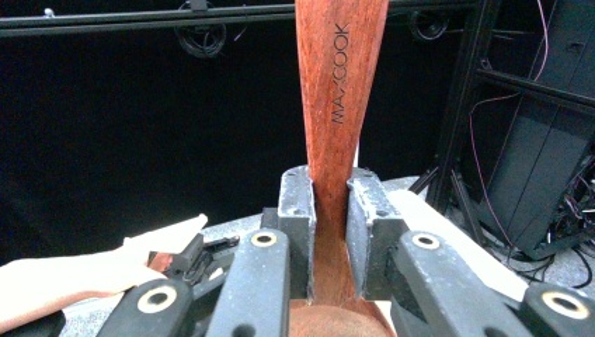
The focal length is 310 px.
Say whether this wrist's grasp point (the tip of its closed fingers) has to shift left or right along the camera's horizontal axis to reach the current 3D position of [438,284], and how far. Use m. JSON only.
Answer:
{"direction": "right", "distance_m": 0.017}

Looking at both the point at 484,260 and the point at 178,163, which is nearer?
the point at 484,260

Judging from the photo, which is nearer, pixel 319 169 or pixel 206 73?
pixel 319 169

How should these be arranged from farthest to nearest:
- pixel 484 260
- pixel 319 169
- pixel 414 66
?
pixel 414 66 → pixel 484 260 → pixel 319 169

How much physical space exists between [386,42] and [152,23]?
2.419 ft

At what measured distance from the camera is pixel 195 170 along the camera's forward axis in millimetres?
1036

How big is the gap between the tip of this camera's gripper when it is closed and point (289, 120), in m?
0.974

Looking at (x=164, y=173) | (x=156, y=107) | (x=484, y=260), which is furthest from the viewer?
(x=164, y=173)

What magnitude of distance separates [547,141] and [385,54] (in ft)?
2.131

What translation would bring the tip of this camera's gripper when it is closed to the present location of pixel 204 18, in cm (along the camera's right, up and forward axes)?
(-24.2, 38.2, 65.1)

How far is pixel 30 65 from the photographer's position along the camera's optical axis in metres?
0.746

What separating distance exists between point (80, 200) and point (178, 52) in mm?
554

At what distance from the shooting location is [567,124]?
1.002m

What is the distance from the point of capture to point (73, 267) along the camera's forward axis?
1.232ft

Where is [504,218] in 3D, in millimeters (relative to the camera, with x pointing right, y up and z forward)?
(877, -212, 1280)

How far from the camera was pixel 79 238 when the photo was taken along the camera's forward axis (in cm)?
100.3

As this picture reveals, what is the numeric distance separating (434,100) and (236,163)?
0.840 metres

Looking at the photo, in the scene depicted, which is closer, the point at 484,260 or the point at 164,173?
the point at 484,260

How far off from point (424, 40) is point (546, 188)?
2.308 feet

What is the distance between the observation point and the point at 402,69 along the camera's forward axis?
112.4 cm

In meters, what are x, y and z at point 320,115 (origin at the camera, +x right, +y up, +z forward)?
(0.006, 0.013, 0.078)

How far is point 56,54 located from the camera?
2.476 feet

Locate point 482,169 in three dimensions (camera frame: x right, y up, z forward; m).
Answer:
(0.804, -0.004, 1.318)

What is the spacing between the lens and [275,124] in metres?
1.058

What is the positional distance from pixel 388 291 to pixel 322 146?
0.136ft

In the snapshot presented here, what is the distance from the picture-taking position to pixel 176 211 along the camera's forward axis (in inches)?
42.63

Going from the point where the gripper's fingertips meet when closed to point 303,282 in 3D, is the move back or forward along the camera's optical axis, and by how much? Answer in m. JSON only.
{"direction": "back", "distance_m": 0.036}
